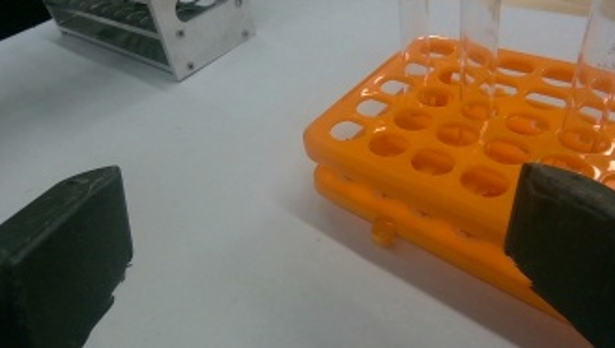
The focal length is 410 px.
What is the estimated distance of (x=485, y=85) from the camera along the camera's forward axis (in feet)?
0.626

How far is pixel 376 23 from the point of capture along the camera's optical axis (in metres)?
0.394

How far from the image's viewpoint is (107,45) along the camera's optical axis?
421 millimetres

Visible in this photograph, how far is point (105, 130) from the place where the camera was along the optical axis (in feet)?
1.046

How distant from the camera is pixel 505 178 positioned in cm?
16.6

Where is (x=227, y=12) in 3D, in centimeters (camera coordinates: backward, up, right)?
(-37.3, 14.8, -7.4)

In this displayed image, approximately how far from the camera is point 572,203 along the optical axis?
7.4cm

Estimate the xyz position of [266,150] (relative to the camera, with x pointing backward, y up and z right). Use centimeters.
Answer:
(-27.5, 1.6, -2.8)

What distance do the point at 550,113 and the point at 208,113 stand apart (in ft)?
0.752

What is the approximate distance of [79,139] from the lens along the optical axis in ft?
1.032

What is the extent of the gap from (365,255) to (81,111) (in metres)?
0.281

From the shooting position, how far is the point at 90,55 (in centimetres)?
42.9

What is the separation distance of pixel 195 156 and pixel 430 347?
0.191 m

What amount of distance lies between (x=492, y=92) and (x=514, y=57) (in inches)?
2.10

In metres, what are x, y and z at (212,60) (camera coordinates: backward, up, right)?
(-0.378, 0.105, -0.089)

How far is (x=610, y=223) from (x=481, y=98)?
0.457 feet

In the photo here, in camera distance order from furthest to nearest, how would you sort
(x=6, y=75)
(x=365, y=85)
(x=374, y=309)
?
(x=6, y=75)
(x=365, y=85)
(x=374, y=309)

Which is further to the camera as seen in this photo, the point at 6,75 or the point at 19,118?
the point at 6,75

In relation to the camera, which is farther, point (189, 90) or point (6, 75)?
point (6, 75)

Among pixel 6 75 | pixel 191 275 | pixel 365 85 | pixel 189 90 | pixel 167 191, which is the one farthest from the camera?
pixel 6 75

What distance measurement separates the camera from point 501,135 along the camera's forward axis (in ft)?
0.605

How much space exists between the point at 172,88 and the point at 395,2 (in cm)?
24.1
